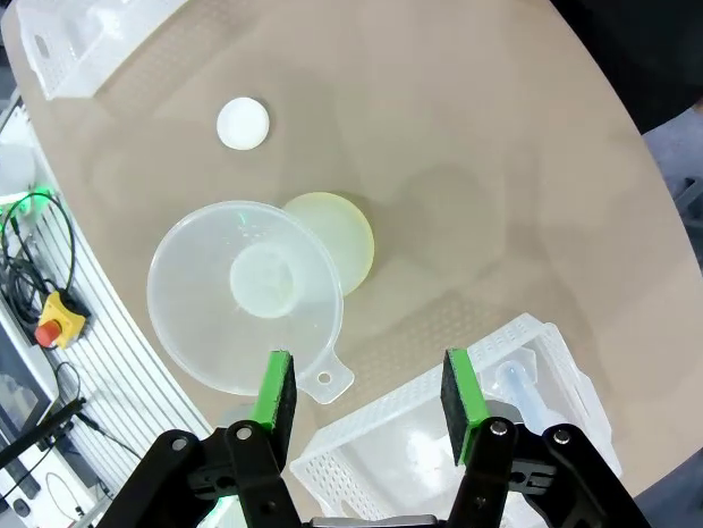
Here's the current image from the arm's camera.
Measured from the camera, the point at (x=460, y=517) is 3 inches away.
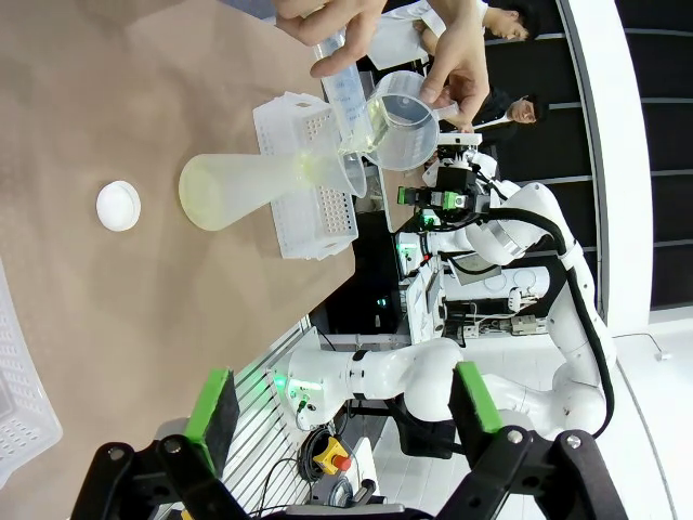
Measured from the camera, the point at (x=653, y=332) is 141 inches away.
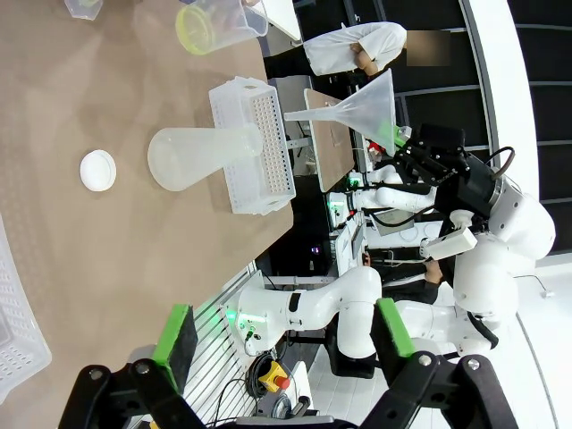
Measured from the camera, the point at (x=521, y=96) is 124 inches away.
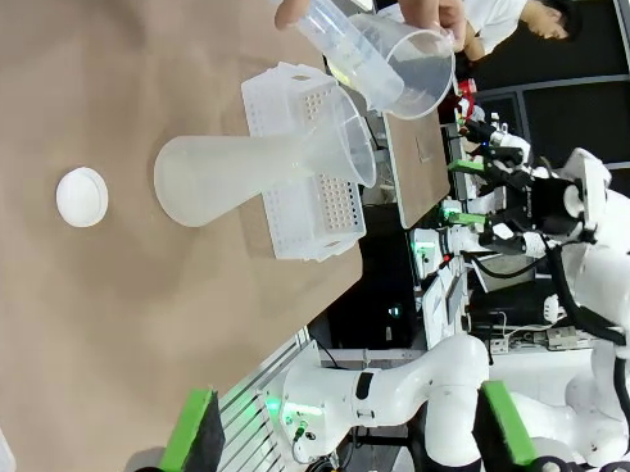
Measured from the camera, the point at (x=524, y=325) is 164 inches away.
